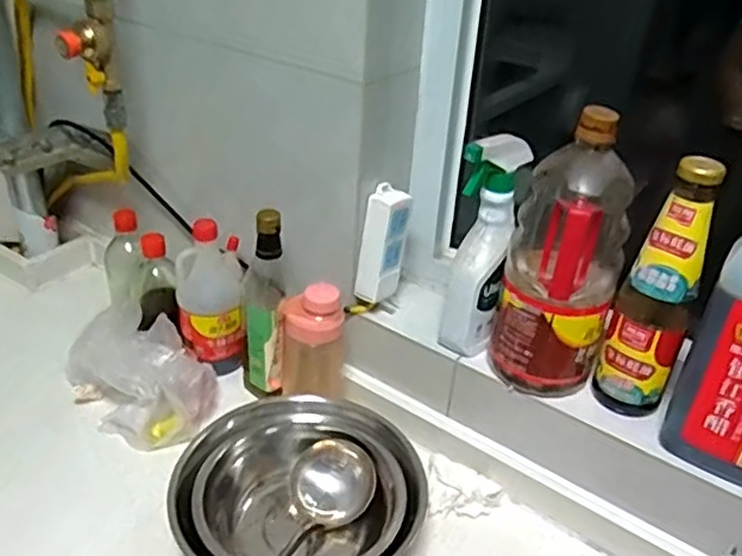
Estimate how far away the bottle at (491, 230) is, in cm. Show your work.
Endpoints: (505, 132), (451, 351)
Actual span ≈ 24.1 cm
Apparent span = sqrt((505 - 451)^2 + (351 - 132)^2) = 226 px
Focal length ≈ 680 px
Depth = focal length * actual span / apparent span = 680 * 24.1 / 226 = 72.5 cm
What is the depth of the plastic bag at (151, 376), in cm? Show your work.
Endpoints: (87, 324), (190, 437)
Actual span ≈ 18.6 cm
Apparent span = sqrt((190 - 87)^2 + (437 - 324)^2) = 153 px
Depth = focal length * actual span / apparent span = 680 * 18.6 / 153 = 82.7 cm
